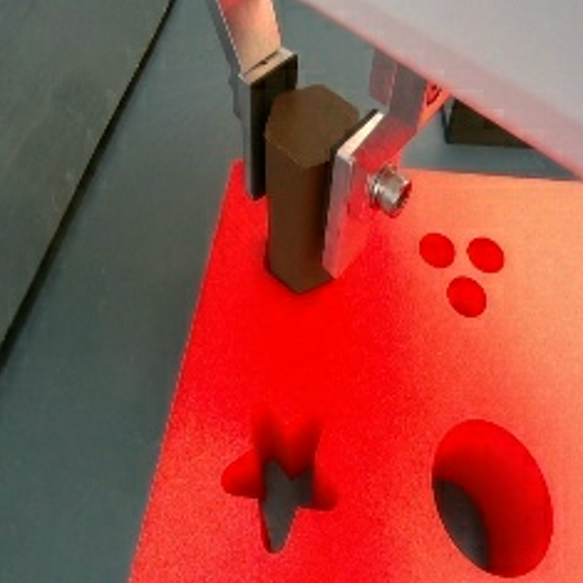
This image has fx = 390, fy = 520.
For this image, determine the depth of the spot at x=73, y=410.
193 millimetres
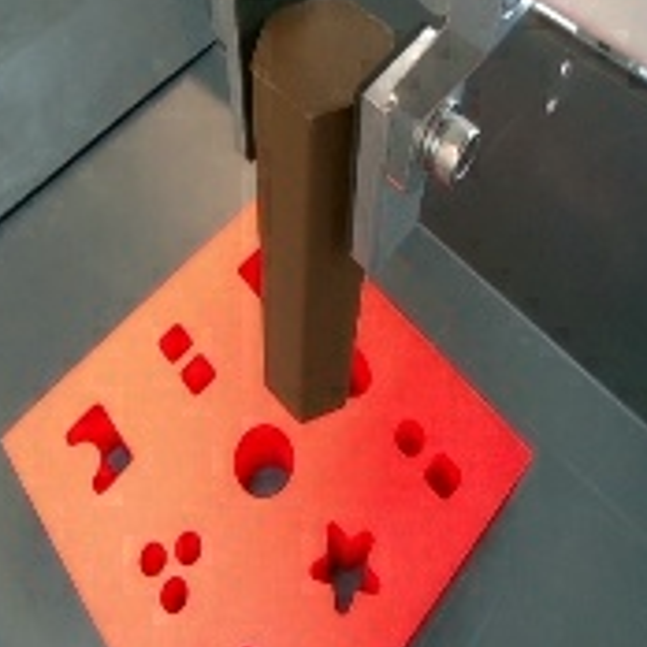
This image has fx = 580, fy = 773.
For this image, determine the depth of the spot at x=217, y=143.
520 millimetres
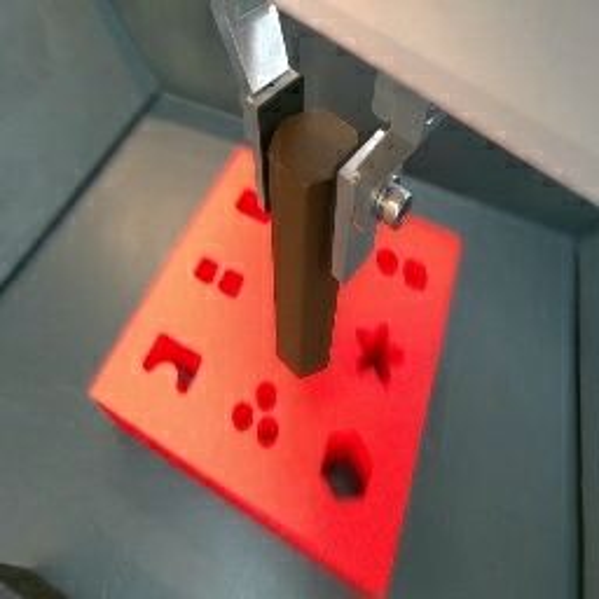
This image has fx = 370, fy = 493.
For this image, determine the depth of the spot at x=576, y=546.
269 millimetres
